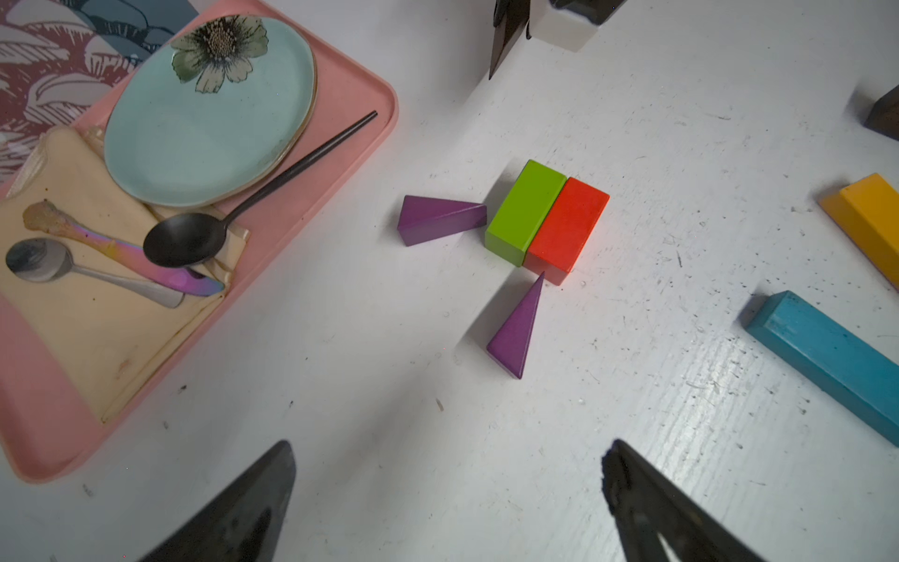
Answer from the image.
Query: Does aligning the hand with the green brick near x=519, y=217 involve moving right?
Result: yes
Query: What's the approach-axis offset to the pale green plate near x=195, y=145 from the fingertips? Roughly is fine.
Result: 24 centimetres forward.
Query: what's the side-to-side gap from the fingers to the pale green plate near x=195, y=145
Roughly is fine.
Result: Just about 23 centimetres left.
Query: How far to go forward till I'm level with the green brick near x=519, y=217? Roughly is fine.
Result: Approximately 14 centimetres.
Query: Looking at this frame, how far are the fingertips from the blue bar near x=816, y=350? Roughly is fine.
Result: Approximately 23 centimetres.
Query: image from the wrist: is it up or down to get on the green brick near x=519, y=217
Result: Go up to aim at the green brick near x=519, y=217.
